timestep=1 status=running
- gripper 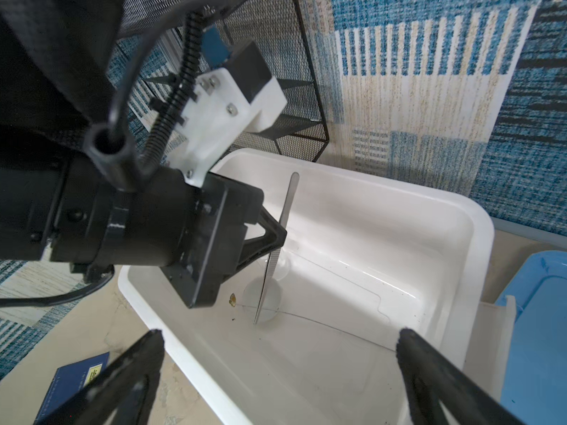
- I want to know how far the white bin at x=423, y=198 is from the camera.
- 0.222 m
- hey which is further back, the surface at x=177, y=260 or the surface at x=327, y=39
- the surface at x=327, y=39
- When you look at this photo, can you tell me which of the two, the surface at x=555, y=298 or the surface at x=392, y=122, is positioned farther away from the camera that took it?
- the surface at x=392, y=122
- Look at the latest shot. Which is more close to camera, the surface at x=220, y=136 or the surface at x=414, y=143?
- the surface at x=220, y=136
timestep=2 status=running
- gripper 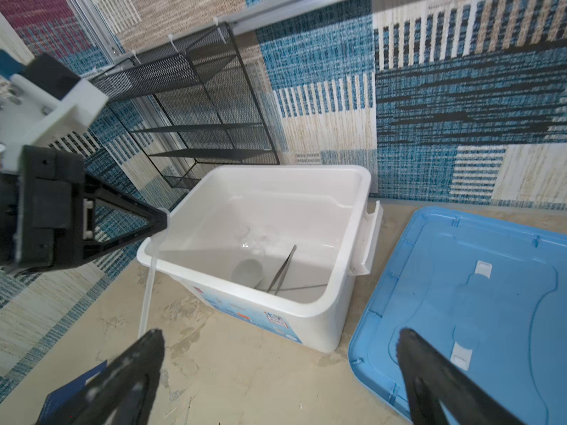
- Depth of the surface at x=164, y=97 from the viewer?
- 0.676 m
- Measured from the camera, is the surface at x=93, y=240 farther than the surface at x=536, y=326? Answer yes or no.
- no
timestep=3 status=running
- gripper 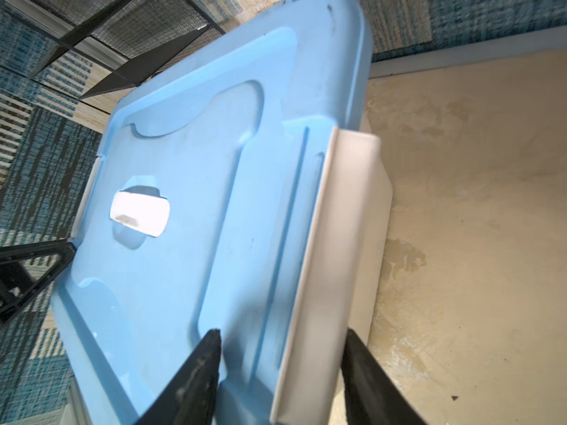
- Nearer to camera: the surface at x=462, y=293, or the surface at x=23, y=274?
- the surface at x=462, y=293
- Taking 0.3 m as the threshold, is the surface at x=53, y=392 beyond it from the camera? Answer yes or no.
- yes
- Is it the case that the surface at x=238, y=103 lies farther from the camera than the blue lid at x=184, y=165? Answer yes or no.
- no
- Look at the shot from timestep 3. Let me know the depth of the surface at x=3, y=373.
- 0.542 m
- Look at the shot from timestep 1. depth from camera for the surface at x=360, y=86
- 0.381 m
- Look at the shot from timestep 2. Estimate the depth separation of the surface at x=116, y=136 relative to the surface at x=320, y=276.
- 0.217 m
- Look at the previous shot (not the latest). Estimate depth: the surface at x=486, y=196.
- 0.479 m
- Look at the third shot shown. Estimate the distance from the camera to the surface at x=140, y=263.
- 0.161 m
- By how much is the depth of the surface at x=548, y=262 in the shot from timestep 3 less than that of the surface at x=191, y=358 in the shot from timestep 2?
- 0.247 m
